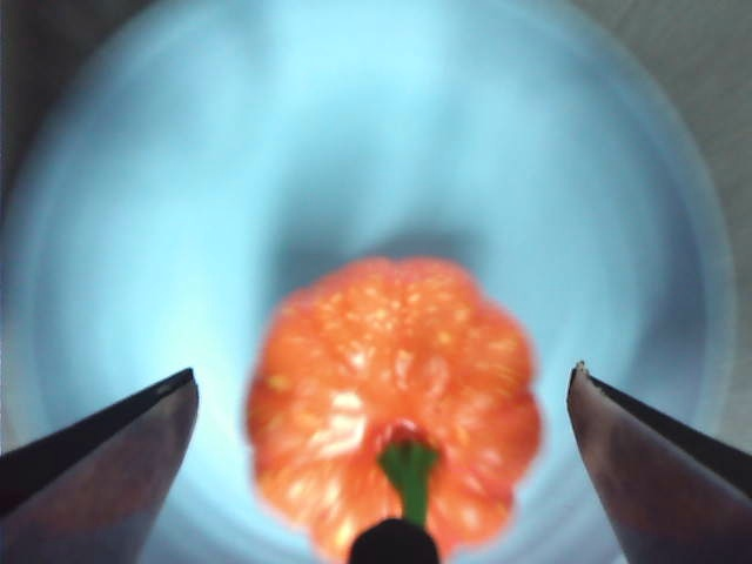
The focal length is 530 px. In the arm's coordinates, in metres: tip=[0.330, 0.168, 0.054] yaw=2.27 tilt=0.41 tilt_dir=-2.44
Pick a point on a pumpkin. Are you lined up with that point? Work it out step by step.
Pumpkin: pixel (394, 401)
Where the gripper would land: (385, 382)
Offset right in the picture: about 0.002 m
Offset up in the picture: about -0.004 m
Picture right, in the arm's axes = (cos(yaw), sin(yaw)) = (cos(2.27), sin(2.27)) = (-0.644, 0.765)
Picture up, in the arm's axes = (-sin(yaw), cos(yaw)) = (-0.765, -0.644)
Move = offset right * picture right + offset up * picture up = 0.002 * (-0.644, 0.765) + (-0.004) * (-0.765, -0.644) = (0.002, 0.004) m
Goal = tip + move = (0.330, 0.168) + (0.002, 0.004) = (0.332, 0.172) m
Distance to move = sqrt(0.002^2 + 0.004^2) = 0.004 m
Lined up (within 0.02 m)? 0.004 < 0.02, so yes
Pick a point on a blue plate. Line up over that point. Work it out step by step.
Blue plate: pixel (353, 153)
Where the gripper would land: (385, 382)
Offset right in the picture: about -0.012 m
Offset up in the picture: about 0.070 m
Picture right, in the arm's axes = (cos(yaw), sin(yaw)) = (cos(2.27), sin(2.27)) = (-0.644, 0.765)
Picture up, in the arm's axes = (-sin(yaw), cos(yaw)) = (-0.765, -0.644)
Move = offset right * picture right + offset up * picture up = -0.012 * (-0.644, 0.765) + 0.070 * (-0.765, -0.644) = (-0.046, -0.054) m
Goal = tip + move = (0.330, 0.168) + (-0.046, -0.054) = (0.284, 0.114) m
Distance to move = sqrt((-0.046)^2 + (-0.054)^2) = 0.071 m
Lined up already (within 0.02 m)? 0.071 >= 0.02, so no
